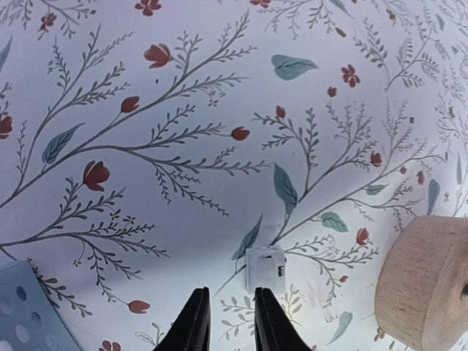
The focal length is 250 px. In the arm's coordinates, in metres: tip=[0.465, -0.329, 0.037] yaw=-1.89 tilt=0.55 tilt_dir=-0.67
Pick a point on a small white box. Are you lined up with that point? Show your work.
Small white box: at (265, 261)
Spot straight below the gripper: (219, 272)
Gap right in the picture ≈ 0.026 m
Gap up in the picture ≈ 0.004 m
Picture right, in the arm's axes = (cos(yaw), sin(yaw)) = (cos(-1.89), sin(-1.89)) = (-0.314, -0.949)
Picture up, in the arm's axes = (-sin(yaw), cos(yaw)) = (0.949, -0.314)
Move = gap right · picture right + gap up · picture up = 0.026 · (-0.314, -0.949) + 0.004 · (0.949, -0.314) = (-0.004, -0.026) m
Goal = tip + move = (0.465, -0.329) + (-0.004, -0.026) = (0.461, -0.355) m
Distance to move = √((-0.004)² + (-0.026)²) = 0.026 m
Lined up (within 0.02 m)? 0.026 ≥ 0.02, so no
